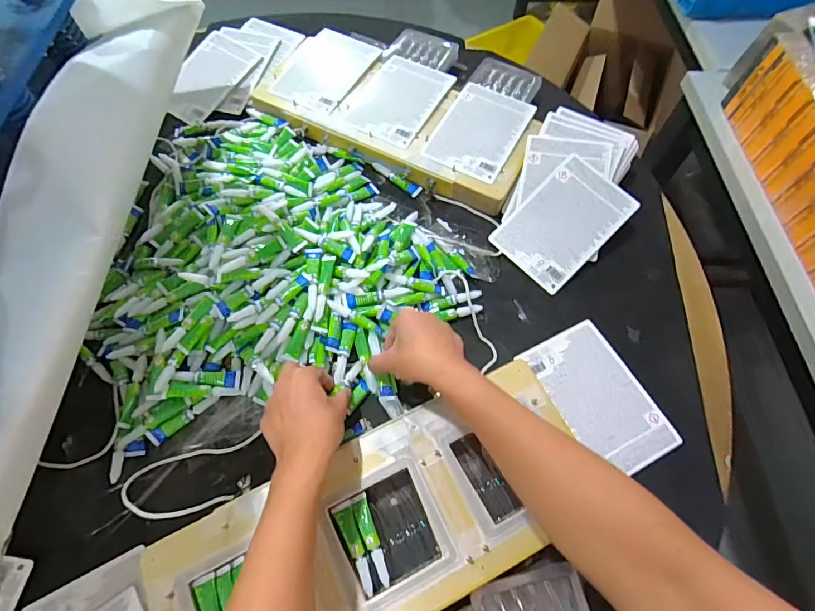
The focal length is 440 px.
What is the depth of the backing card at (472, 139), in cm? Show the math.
Endpoints: (500, 93), (454, 171)
Actual size ~ 13.4 cm
Size in pixels = sqrt((500 - 454)**2 + (171 - 93)**2) = 91 px
Distance from the camera = focal length * actual size / size in pixels = 440 * 13.4 / 91 = 64.8 cm
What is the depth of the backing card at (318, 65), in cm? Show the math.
Endpoints: (350, 36), (295, 105)
Actual size ~ 14.0 cm
Size in pixels = sqrt((350 - 295)**2 + (105 - 36)**2) = 88 px
Distance from the camera = focal length * actual size / size in pixels = 440 * 14.0 / 88 = 70.0 cm
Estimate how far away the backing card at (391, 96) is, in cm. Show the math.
Endpoints: (424, 65), (370, 137)
Actual size ~ 13.7 cm
Size in pixels = sqrt((424 - 370)**2 + (137 - 65)**2) = 90 px
Distance from the camera = focal length * actual size / size in pixels = 440 * 13.7 / 90 = 67.0 cm
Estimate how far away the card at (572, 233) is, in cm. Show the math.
Endpoints: (609, 181), (521, 270)
Actual size ~ 16.9 cm
Size in pixels = sqrt((609 - 521)**2 + (270 - 181)**2) = 125 px
Distance from the camera = focal length * actual size / size in pixels = 440 * 16.9 / 125 = 59.5 cm
